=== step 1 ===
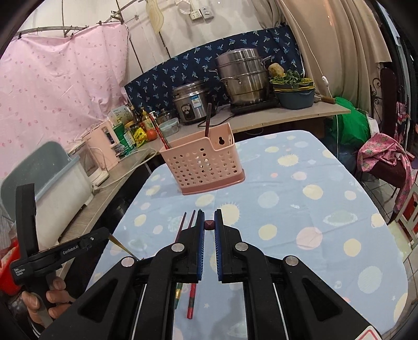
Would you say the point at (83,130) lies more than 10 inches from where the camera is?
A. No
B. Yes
B. Yes
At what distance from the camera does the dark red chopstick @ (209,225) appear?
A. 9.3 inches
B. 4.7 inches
B. 4.7 inches
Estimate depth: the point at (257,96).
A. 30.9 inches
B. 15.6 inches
A. 30.9 inches
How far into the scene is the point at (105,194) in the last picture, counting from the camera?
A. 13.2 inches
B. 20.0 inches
B. 20.0 inches
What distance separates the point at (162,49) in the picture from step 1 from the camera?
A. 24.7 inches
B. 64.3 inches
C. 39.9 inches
C. 39.9 inches
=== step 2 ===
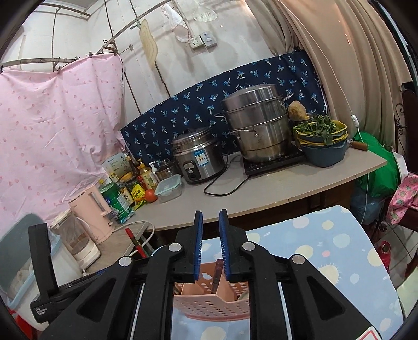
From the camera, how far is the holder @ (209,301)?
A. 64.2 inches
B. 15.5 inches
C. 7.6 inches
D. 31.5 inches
C. 7.6 inches
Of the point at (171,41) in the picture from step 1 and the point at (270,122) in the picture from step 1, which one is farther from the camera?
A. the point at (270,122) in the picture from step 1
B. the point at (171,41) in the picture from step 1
B. the point at (171,41) in the picture from step 1
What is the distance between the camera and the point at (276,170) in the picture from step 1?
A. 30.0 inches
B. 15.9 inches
B. 15.9 inches
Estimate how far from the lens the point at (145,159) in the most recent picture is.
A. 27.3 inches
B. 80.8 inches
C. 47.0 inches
C. 47.0 inches
